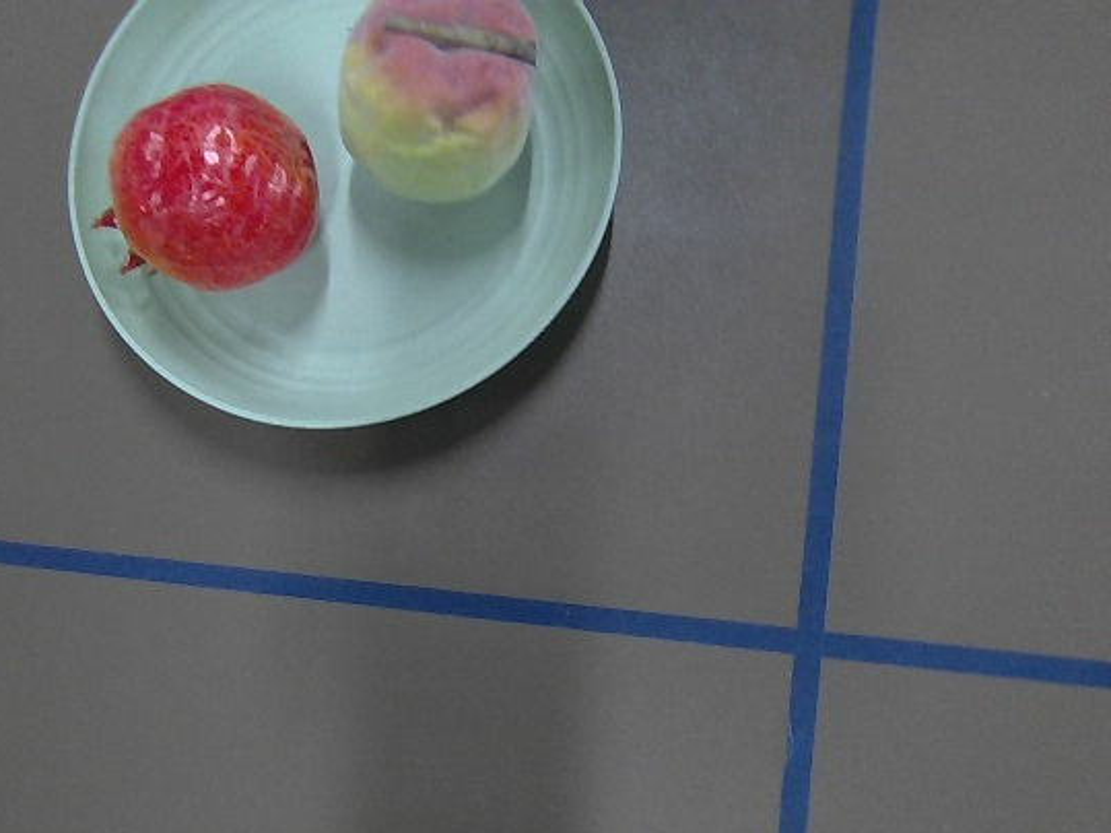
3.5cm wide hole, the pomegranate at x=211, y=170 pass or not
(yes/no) no
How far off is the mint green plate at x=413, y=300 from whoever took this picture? 39.7cm
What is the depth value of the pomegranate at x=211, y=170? 34.1cm
